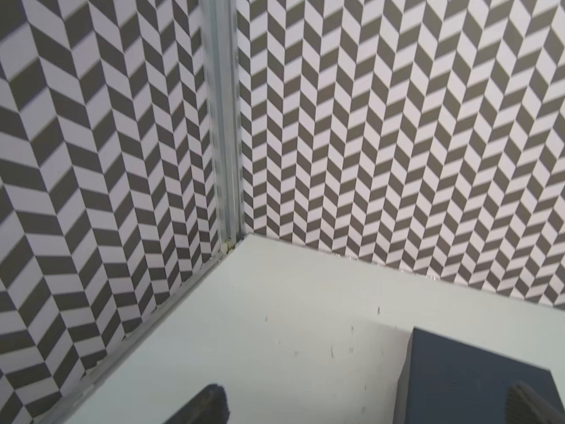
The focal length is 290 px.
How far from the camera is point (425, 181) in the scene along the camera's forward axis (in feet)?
1.395

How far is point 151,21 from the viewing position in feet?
1.142

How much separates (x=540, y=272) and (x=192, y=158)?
57.3 cm

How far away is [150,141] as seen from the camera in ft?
1.246

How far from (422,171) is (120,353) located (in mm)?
456

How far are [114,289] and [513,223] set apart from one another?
55.0 centimetres

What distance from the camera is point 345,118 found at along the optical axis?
1.439 feet

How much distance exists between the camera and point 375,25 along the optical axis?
378mm

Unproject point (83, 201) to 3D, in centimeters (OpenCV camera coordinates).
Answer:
(-17.9, -0.8, 32.6)

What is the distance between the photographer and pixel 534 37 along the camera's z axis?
30.7 centimetres

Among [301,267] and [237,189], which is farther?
[237,189]

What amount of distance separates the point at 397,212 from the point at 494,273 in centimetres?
19.6

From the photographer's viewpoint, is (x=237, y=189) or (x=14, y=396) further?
(x=237, y=189)

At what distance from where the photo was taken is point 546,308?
375 millimetres

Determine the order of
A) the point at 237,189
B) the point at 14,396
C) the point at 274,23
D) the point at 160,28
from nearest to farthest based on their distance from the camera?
the point at 14,396
the point at 160,28
the point at 274,23
the point at 237,189

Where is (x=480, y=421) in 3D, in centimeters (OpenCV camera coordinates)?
(13.8, 13.9, 17.4)

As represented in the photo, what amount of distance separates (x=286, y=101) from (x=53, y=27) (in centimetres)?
26.0

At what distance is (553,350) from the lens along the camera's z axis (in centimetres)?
31.4

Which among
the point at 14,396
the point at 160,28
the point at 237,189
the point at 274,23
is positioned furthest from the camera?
the point at 237,189

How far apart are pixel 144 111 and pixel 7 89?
11.6 centimetres

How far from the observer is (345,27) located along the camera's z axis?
393 millimetres

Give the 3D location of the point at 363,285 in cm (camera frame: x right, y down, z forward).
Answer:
(12.6, 10.7, 42.8)

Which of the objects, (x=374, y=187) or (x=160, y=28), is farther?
(x=374, y=187)
